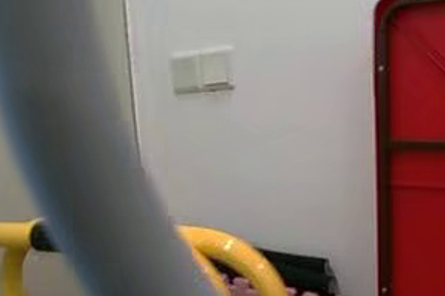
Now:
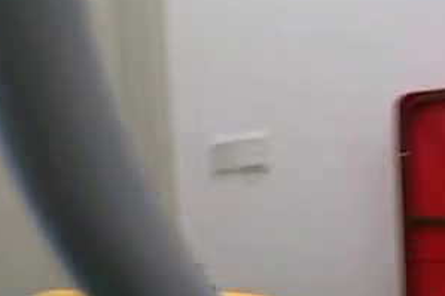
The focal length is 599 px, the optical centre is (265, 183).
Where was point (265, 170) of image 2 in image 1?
[230, 87]
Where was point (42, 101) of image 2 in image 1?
on the gripper
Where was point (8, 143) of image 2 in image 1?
on the gripper
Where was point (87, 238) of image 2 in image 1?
on the gripper
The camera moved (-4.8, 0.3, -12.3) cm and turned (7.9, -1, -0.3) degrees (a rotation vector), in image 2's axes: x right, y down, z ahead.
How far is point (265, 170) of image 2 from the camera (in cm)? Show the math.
Match in image 1: (230, 87)
Lens distortion: small
With the camera's turn undone = (230, 87) rotated by (-7.9, 1, 0.3) degrees = (241, 170)
Shift in x = 241 - 265 = -24 px
Pixels from centre = 241 - 265 = -24 px
Depth = (focal length * move right - pixels from centre * move ahead) / shift = (599 * (-4.8) - (-24) * (-12.3)) / (-24) = (-2875.2 - 295.2) / (-24) = -3170.4 / (-24) = 132.1 cm
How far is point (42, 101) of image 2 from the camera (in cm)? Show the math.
Match in image 1: it moves with the camera, so can't triangulate
Depth by eye: about 6.3 cm
